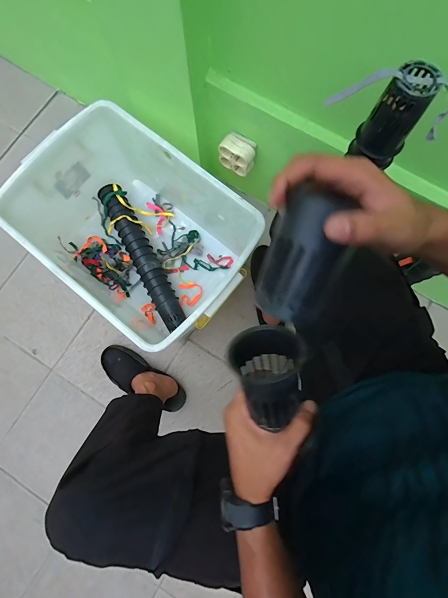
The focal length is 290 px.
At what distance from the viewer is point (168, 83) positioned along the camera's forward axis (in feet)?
2.021

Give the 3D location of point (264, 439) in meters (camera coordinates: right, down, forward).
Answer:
(0.044, 0.150, 0.307)

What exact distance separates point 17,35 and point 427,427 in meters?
1.318

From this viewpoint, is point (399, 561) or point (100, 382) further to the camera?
point (100, 382)

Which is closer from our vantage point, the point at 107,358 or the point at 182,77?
the point at 182,77

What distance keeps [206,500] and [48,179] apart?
2.485 ft

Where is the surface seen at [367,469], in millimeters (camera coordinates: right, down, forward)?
(152, 180, 304)

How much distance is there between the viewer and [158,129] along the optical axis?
77.4 centimetres

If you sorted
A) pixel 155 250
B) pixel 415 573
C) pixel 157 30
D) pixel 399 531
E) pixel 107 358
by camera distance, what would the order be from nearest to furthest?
pixel 415 573
pixel 399 531
pixel 157 30
pixel 107 358
pixel 155 250

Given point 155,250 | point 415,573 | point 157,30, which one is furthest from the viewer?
point 155,250

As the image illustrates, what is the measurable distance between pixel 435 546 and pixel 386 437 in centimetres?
11.8

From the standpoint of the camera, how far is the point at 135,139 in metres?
0.701

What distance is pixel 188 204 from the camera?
34.67 inches

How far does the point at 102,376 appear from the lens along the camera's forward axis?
0.800m

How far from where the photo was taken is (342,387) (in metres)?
0.407

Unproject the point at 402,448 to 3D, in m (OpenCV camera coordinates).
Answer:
(0.175, 0.147, 0.282)

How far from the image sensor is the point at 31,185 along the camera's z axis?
666mm

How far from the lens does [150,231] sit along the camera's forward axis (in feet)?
2.854

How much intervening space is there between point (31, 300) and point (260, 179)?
75.7cm

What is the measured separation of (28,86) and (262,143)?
88.4 centimetres

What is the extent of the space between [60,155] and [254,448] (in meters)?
0.737

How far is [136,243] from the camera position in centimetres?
80.9
